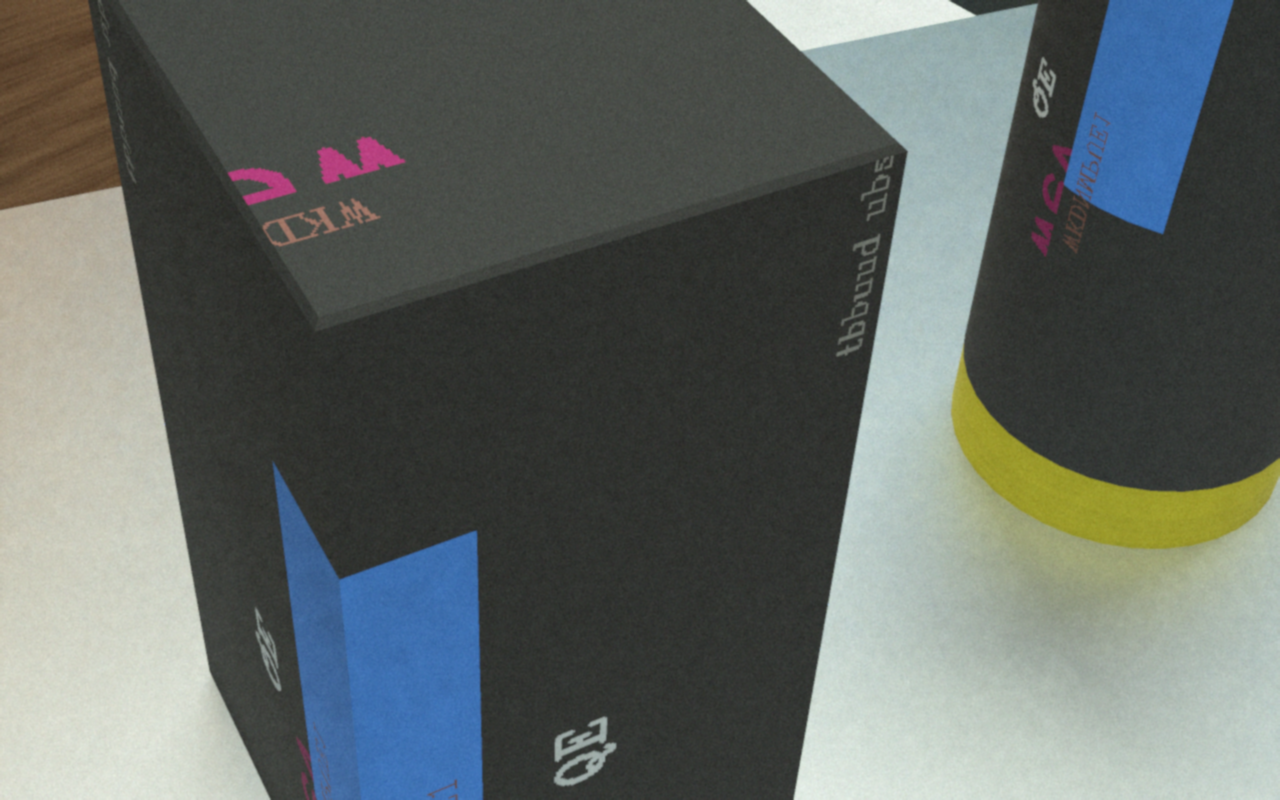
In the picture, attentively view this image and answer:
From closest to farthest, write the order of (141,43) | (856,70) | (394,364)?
(394,364), (141,43), (856,70)

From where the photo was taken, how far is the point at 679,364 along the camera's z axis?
19.7 cm

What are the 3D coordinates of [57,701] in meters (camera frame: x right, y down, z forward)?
(-0.094, 0.049, 0.299)

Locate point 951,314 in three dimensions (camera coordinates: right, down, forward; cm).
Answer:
(6.4, -1.8, 38.0)

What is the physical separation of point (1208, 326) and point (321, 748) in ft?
0.515

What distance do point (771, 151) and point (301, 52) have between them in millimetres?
52

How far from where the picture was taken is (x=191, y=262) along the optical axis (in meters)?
0.211

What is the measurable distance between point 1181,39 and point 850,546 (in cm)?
10.9

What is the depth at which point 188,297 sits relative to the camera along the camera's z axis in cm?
21.9

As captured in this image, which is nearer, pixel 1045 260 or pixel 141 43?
pixel 141 43

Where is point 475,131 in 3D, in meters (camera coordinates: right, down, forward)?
(-0.017, -0.028, 0.191)

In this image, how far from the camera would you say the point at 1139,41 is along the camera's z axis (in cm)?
27.3

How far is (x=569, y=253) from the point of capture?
0.178 m

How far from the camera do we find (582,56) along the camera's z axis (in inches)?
7.95

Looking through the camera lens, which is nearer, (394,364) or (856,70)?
(394,364)

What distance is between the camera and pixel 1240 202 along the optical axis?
28.1 centimetres

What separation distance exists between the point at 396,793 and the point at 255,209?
7.8 centimetres

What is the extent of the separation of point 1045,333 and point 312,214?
0.168 meters

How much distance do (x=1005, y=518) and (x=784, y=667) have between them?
0.340 feet

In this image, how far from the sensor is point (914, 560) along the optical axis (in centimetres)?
33.0

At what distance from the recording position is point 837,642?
1.035 ft

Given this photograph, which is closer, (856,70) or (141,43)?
(141,43)

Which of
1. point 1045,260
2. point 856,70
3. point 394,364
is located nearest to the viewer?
point 394,364
